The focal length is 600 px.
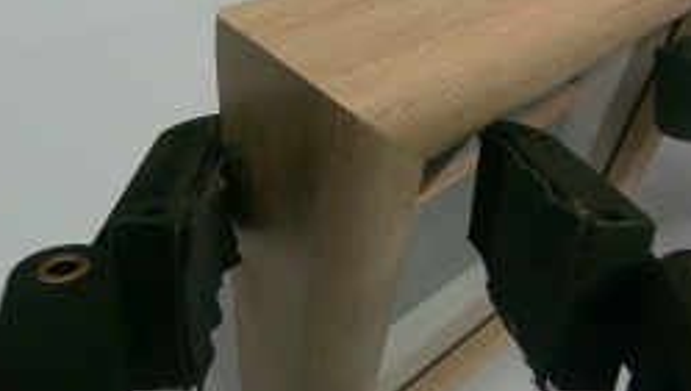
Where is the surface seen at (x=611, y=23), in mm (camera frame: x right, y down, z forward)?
(42, -27, 96)

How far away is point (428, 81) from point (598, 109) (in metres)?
0.07

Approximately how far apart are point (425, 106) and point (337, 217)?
1.9 centimetres

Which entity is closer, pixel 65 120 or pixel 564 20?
pixel 564 20

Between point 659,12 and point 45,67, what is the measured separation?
8.47 inches

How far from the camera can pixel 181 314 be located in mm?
74

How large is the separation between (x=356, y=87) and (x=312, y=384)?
5.7cm

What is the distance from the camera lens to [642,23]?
4.01 inches

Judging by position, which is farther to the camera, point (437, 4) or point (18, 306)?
point (437, 4)

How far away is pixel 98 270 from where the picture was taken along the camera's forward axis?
65mm

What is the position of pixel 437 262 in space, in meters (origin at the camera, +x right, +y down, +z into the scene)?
(0.017, 0.012, 0.116)

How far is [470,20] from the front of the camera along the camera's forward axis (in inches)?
3.41

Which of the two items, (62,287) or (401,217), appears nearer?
(62,287)

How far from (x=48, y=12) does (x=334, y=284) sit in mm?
227

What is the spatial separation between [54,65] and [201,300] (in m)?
0.19

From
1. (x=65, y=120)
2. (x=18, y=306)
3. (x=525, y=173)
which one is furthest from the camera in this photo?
(x=65, y=120)

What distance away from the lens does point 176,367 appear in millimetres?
76

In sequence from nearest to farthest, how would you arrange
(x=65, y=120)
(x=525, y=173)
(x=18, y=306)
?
(x=18, y=306)
(x=525, y=173)
(x=65, y=120)

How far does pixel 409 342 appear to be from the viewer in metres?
0.14

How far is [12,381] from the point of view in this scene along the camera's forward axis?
0.05 meters

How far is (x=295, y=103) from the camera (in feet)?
0.25

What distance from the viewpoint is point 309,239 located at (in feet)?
0.28

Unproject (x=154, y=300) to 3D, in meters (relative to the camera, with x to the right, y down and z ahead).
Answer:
(-0.023, 0.013, 0.072)
